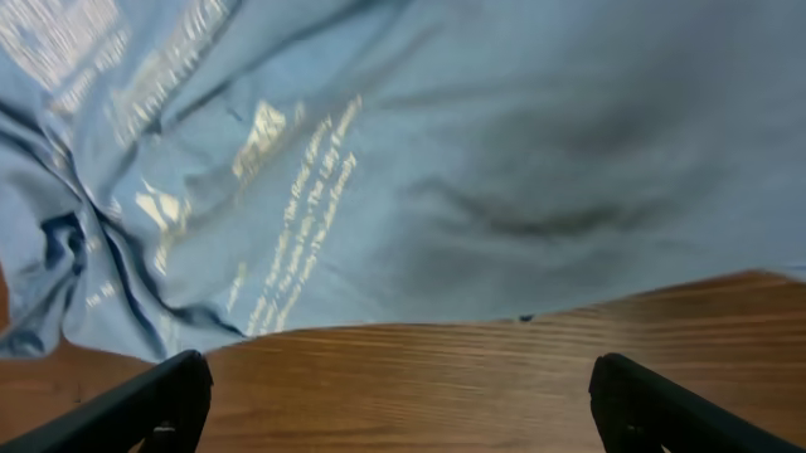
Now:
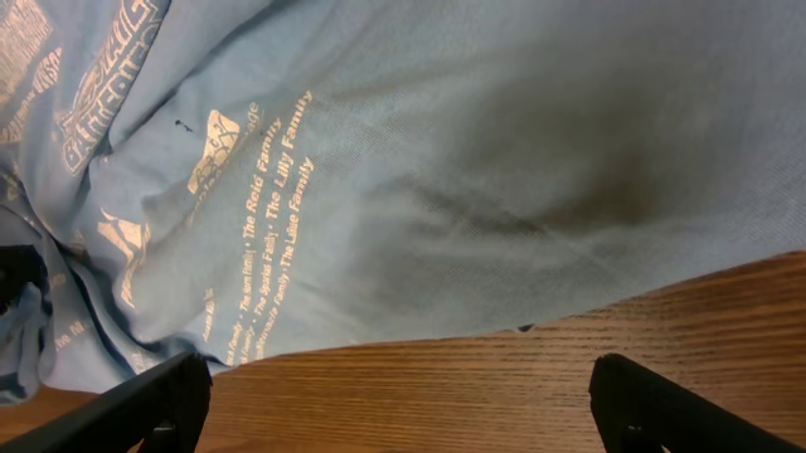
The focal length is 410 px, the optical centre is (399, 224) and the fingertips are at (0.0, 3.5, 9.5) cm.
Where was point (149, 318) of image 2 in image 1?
[179, 285]
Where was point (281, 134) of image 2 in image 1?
[331, 130]
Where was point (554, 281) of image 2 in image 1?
[558, 278]
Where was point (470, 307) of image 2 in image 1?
[480, 296]
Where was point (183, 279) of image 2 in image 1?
[219, 252]
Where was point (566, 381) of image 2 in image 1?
[555, 372]
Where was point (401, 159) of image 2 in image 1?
[433, 163]
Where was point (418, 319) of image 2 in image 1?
[430, 304]
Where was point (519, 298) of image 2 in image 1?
[525, 291]
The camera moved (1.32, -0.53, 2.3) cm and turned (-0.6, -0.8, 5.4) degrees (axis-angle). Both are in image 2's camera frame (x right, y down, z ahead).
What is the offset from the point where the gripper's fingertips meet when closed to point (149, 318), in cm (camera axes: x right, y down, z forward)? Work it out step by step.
In image 1: (179, 285)
Lens distortion: small
Without the rotation = (179, 285) rotated by (0.6, 0.8, -5.4) degrees = (193, 300)
Shift in x = 193 - 149 = 44 px
Pixels from centre = 193 - 399 = -206 px
Depth = (focal length * move right - pixels from centre * move ahead) / shift = (410 * 1.32 - (-206) * 2.3) / 44 = (541.2 - (-473.8)) / 44 = 1015 / 44 = 23.1 cm
Right of the camera: about -14.2 cm
Down from the camera: about 5.4 cm
From the fingertips = (right, down, depth) - fingertips = (-14.2, 5.4, 23.1) - (0.0, 3.5, 9.5) = (-14.2, 1.9, 13.6) cm
Between the fingers? no
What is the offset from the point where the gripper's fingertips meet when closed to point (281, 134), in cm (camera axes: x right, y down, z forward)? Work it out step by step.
In image 1: (331, 130)
Lens distortion: small
Without the rotation = (331, 130) rotated by (0.6, 0.8, -5.4) degrees = (328, 132)
Shift in x = 328 - 281 = 47 px
Pixels from centre = 328 - 399 = -71 px
Depth = (focal length * move right - pixels from centre * move ahead) / shift = (410 * 1.32 - (-71) * 2.3) / 47 = (541.2 - (-163.3)) / 47 = 704.5 / 47 = 15.0 cm
Right of the camera = (x - centre x) * depth / focal length = (281 - 399) * 15.0 / 410 = -4.3 cm
Down from the camera = (y - centre y) * depth / focal length = (134 - 224) * 15.0 / 410 = -3.3 cm
From the fingertips = (right, down, depth) - fingertips = (-4.3, -3.3, 15.0) - (0.0, 3.5, 9.5) = (-4.3, -6.8, 5.5) cm
Between the fingers? no
